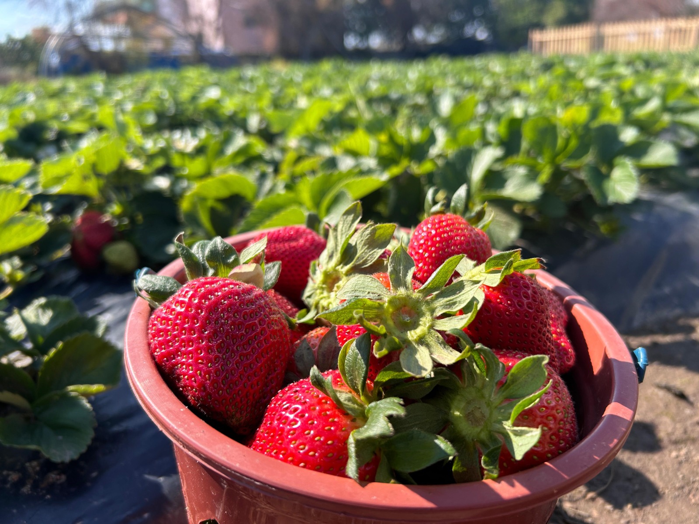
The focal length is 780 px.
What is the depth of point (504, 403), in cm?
21.0
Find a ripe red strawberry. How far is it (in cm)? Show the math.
Position in the image: (219, 331)
Edge pixels: (181, 235), (248, 432)
Span in the image = sqrt((248 - 181)^2 + (432 - 235)^2) = 208 px
Actual span ≈ 6.3 cm
Depth = focal length * actual span / span in the image = 780 * 6.3 / 208 = 23.6 cm
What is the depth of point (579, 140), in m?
0.492
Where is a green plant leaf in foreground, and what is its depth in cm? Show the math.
Position in the image: (81, 366)
Edge pixels: (38, 377), (121, 356)
Span in the image = sqrt((121 - 38)^2 + (377 - 356)^2) = 86 px
Actual span ≈ 3.7 cm
Depth = focal length * actual span / span in the image = 780 * 3.7 / 86 = 33.6 cm
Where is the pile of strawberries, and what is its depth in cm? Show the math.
Position in the image: (372, 349)
Edge pixels: (152, 314), (564, 384)
Span in the image = sqrt((564 - 152)^2 + (384 - 314)^2) = 418 px
Actual span ≈ 12.1 cm
Depth = focal length * actual span / span in the image = 780 * 12.1 / 418 = 22.6 cm
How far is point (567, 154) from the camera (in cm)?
49.1
